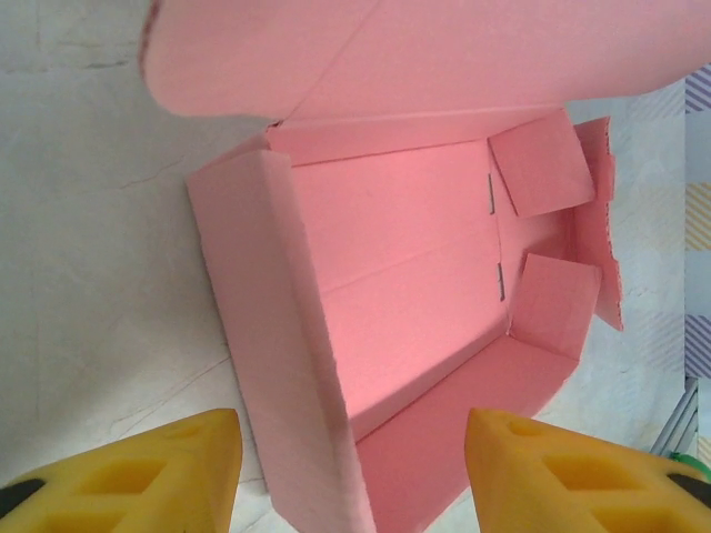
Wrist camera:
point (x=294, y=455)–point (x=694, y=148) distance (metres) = 0.62
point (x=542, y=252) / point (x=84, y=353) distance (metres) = 0.23
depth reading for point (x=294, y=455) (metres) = 0.11
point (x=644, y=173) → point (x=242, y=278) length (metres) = 0.42
